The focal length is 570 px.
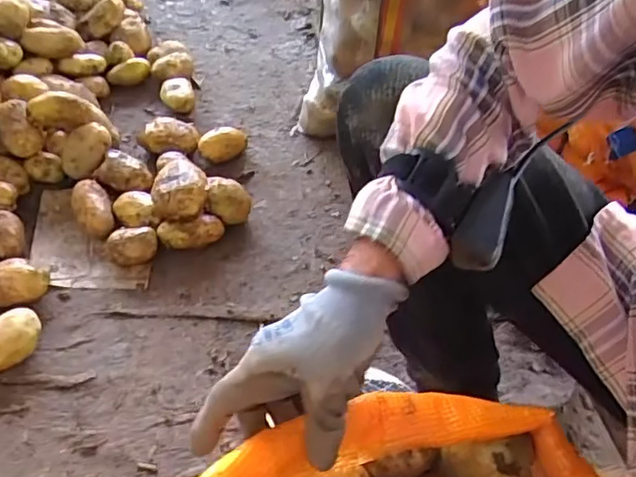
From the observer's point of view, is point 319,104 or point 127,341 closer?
point 127,341

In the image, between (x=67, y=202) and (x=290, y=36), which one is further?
(x=290, y=36)

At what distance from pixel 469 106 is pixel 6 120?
2.506 ft

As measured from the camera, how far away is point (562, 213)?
47.5 cm

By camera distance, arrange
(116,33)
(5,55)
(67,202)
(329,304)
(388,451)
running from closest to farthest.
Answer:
(329,304)
(388,451)
(67,202)
(5,55)
(116,33)

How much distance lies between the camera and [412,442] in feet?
1.400

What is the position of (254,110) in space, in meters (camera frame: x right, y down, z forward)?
(-0.125, -0.251, 1.107)

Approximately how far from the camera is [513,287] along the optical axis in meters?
0.509

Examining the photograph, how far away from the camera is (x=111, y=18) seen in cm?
112.3

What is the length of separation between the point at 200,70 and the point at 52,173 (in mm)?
387

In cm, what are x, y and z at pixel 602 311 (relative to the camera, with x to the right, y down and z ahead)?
(21.7, 5.6, 43.3)

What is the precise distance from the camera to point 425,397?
445mm

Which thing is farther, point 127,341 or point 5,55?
point 5,55

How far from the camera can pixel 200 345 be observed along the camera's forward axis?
749 mm

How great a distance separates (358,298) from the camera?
0.358 m

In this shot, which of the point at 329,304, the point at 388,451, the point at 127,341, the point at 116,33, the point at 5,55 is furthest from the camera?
the point at 116,33

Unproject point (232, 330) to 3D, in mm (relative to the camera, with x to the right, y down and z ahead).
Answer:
(-117, 125, 771)

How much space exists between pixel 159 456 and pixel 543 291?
0.461m

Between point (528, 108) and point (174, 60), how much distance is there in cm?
88.2

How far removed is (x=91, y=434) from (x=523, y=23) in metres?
0.618

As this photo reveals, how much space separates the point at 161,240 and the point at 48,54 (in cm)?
45.1

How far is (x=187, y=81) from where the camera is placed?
110.5 centimetres

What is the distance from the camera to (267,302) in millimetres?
812
